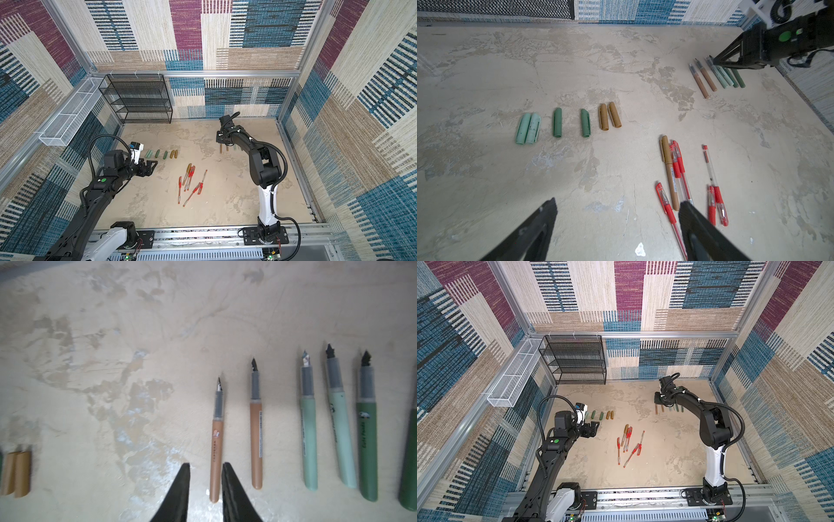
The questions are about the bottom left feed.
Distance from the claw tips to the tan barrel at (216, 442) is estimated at 6 cm.
